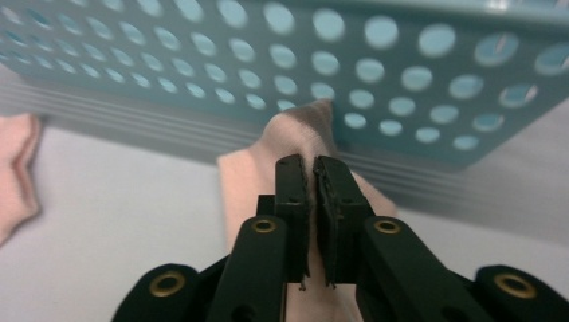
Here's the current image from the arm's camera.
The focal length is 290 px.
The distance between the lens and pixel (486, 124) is 10.5 cm.
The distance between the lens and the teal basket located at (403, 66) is 9.2 cm.
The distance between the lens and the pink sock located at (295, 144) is 10.1 cm.
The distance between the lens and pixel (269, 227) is 7.0 cm.
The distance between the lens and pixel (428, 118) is 11.1 cm.
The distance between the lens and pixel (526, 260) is 11.6 cm.
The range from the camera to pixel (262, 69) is 11.1 cm.
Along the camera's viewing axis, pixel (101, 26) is 11.3 cm out.
